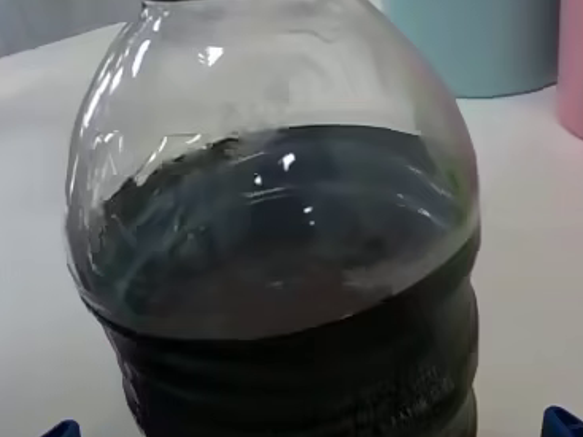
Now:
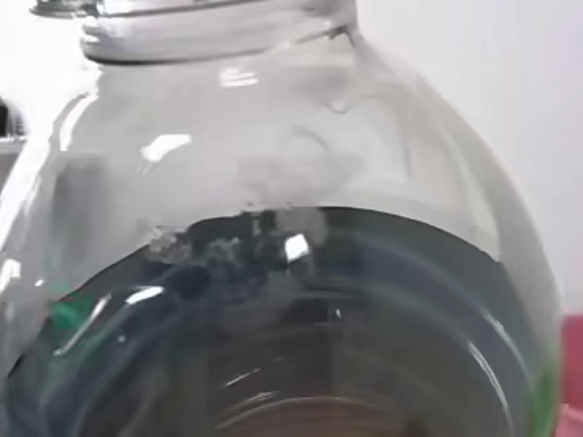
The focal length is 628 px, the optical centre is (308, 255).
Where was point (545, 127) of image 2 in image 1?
out of view
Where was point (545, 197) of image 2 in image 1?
out of view
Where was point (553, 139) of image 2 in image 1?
out of view
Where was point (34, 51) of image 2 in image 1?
out of view
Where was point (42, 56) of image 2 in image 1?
out of view
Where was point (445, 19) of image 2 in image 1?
out of view
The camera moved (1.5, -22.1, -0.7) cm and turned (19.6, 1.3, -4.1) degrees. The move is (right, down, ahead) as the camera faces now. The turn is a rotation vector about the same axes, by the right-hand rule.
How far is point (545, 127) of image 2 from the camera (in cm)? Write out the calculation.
Match in image 1: out of view, so can't triangulate
Depth by eye ≈ 54.8 cm
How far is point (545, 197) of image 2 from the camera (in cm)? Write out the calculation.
Match in image 1: out of view, so can't triangulate
Depth by eye ≈ 55.6 cm
